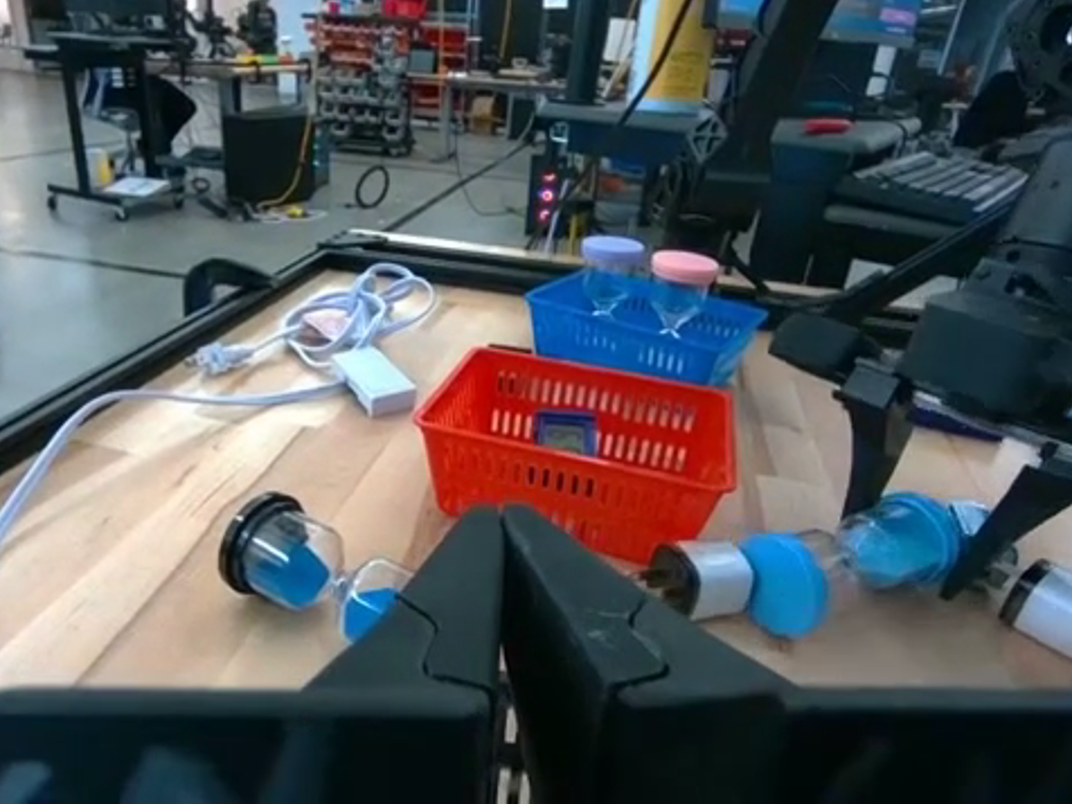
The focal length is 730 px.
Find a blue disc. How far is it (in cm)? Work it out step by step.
Location: (789, 604)
Edge pixels: (779, 534), (793, 636)
Apparent size = sqrt((793 - 779)^2 + (636 - 534)^2) = 103 px
Real size: about 4.4 cm
Distance = focal length * real size / apparent size = 730 * 4.4 / 103 = 31.2 cm
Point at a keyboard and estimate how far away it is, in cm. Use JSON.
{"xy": [944, 188], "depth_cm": 87.9}
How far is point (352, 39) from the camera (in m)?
4.898
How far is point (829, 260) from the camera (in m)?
0.937
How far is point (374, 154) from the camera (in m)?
5.358
